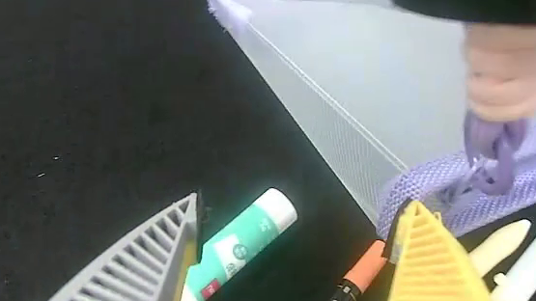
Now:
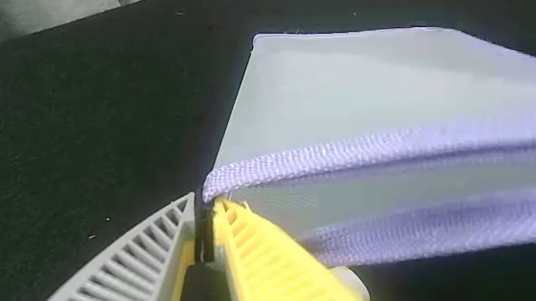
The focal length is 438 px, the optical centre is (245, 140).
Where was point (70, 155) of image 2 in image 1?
[15, 98]
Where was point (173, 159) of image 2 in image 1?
[119, 100]
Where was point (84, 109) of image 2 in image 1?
[26, 52]
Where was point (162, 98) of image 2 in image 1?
[106, 40]
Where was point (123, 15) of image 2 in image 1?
out of view
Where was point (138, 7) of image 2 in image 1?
out of view
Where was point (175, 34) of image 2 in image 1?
out of view
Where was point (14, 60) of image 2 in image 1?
out of view
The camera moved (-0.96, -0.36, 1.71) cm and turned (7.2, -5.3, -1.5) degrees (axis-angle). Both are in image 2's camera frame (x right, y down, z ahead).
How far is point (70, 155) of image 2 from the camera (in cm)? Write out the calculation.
Match in image 1: (15, 98)
Lens distortion: small
Without the rotation = (15, 98) rotated by (-7.2, 5.3, 1.5) degrees = (66, 149)
Parallax in y = 149 - 155 = -6 px, too small to triangulate
Depth ≈ 29.2 cm
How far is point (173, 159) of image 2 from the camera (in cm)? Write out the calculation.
Match in image 1: (119, 100)
Lens distortion: small
Without the rotation = (119, 100) rotated by (-7.2, 5.3, 1.5) degrees = (163, 153)
Parallax in x = 163 - 173 = -10 px
Pixels from centre = 163 - 245 = -82 px
Depth = (focal length * move right - pixels from centre * move ahead) / parallax = (438 * (-0.96) - (-82) * 1.71) / (-10) = (-420.48 - (-140.22)) / (-10) = -280.26 / (-10) = 28.0 cm
